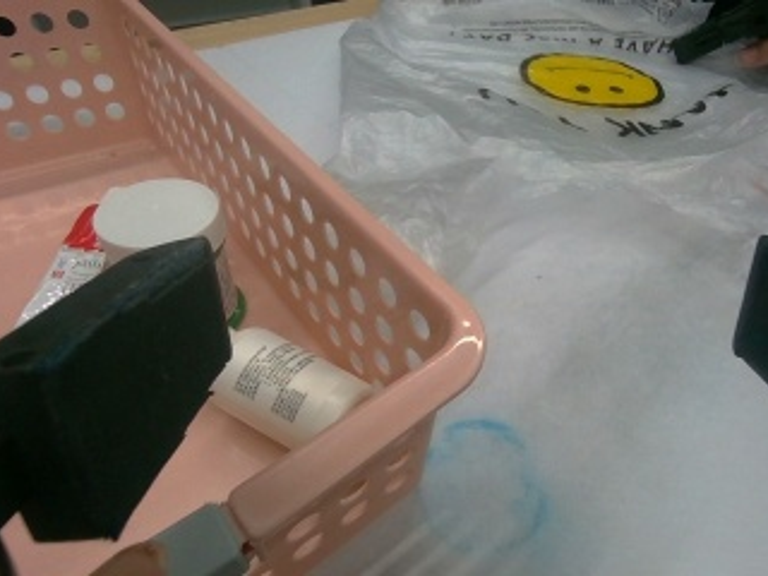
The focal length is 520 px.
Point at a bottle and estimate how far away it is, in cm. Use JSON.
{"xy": [284, 390], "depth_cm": 16.4}
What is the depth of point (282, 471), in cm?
9.4
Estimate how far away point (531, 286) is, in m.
0.25
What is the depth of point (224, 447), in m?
0.18
